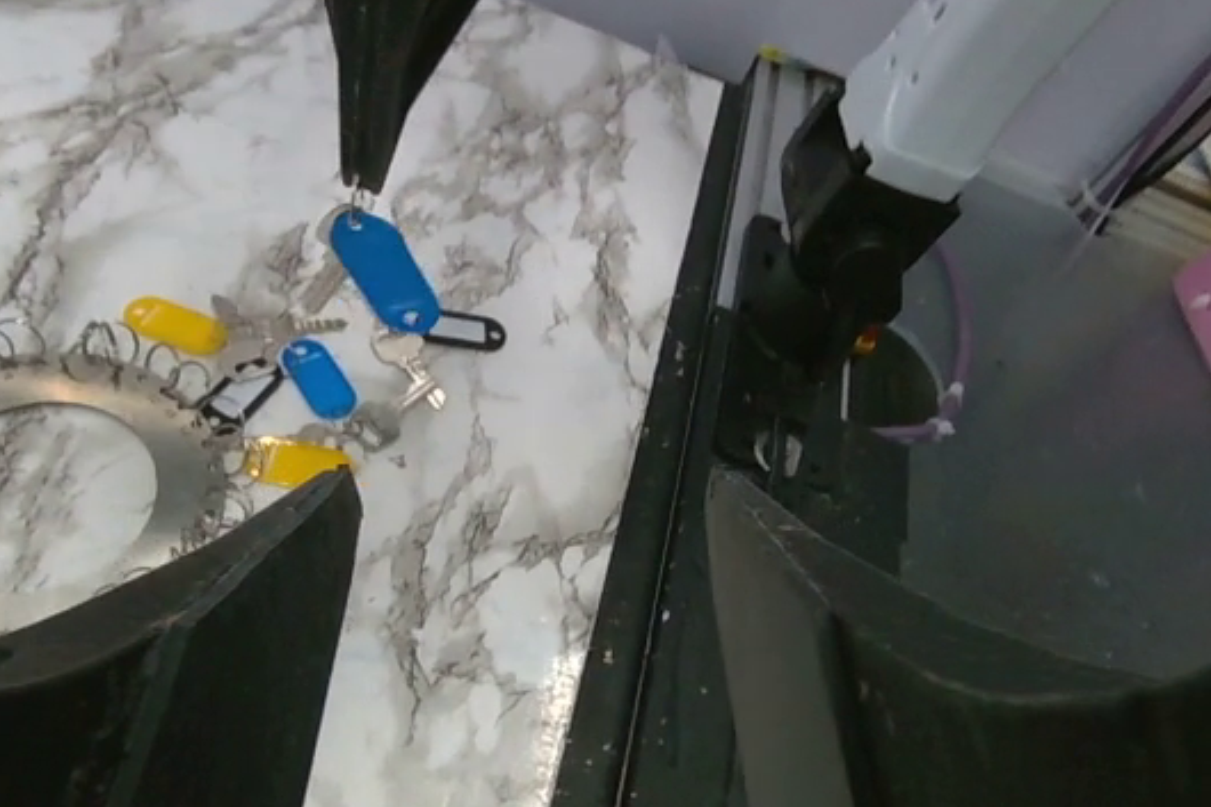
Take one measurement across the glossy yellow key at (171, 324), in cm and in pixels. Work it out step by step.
Real size ~ 5.1 cm
Endpoints: (127, 308), (226, 344)
Size in the image = sqrt((226 - 127)**2 + (344 - 308)**2) = 105 px
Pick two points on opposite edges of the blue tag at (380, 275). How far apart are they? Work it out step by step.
Real size ~ 1.8 cm
Endpoints: (360, 288), (410, 256)
Size in the image = sqrt((410 - 360)**2 + (288 - 256)**2) = 59 px
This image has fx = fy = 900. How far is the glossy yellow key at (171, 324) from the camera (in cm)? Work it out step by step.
Distance = focal length * real size / size in the image = 900 * 5.1 / 105 = 43.7 cm
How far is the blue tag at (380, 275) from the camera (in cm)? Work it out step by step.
Distance = focal length * real size / size in the image = 900 * 1.8 / 59 = 27.5 cm
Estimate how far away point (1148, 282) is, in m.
0.69
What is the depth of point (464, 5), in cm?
27.5
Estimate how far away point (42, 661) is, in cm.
7.2
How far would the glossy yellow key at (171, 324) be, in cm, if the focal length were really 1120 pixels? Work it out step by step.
Distance = focal length * real size / size in the image = 1120 * 5.1 / 105 = 54.4 cm
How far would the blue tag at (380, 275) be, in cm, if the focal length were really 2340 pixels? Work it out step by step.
Distance = focal length * real size / size in the image = 2340 * 1.8 / 59 = 71.4 cm
